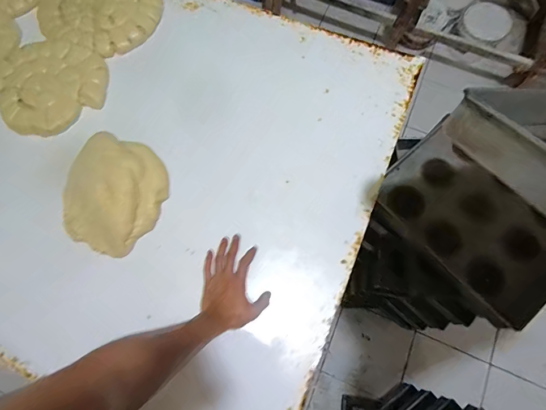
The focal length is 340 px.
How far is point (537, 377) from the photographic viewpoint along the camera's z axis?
58.59 inches

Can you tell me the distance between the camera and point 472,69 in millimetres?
1758

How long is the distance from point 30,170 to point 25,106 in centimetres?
15.4

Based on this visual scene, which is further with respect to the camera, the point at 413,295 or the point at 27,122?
the point at 413,295

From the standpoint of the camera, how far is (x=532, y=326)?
1.568 m

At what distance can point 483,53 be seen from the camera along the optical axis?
171.2 centimetres

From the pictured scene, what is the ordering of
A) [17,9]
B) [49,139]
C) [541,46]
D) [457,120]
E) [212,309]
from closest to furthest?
[457,120] < [212,309] < [49,139] < [17,9] < [541,46]

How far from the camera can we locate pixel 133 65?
2.732 ft

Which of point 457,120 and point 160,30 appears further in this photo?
point 160,30

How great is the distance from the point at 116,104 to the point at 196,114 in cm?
20.3

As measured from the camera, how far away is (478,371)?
1449 mm

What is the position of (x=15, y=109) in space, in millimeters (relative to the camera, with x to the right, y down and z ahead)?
(-617, -228, 760)

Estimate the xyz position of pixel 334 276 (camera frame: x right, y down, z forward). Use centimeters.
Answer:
(12.1, 14.5, 70.9)

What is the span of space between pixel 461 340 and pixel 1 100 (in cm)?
172.4

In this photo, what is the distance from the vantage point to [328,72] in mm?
863

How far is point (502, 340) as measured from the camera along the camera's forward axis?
5.155 feet

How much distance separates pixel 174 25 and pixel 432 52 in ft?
4.965

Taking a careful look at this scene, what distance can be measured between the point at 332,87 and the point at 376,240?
0.452 meters

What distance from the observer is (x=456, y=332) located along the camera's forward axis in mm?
1404

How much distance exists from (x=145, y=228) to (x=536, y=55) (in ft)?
6.079

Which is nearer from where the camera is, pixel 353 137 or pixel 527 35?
pixel 353 137

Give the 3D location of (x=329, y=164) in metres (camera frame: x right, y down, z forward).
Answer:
(0.124, -0.090, 0.783)

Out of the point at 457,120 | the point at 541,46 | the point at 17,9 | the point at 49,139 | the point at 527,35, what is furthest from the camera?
the point at 527,35
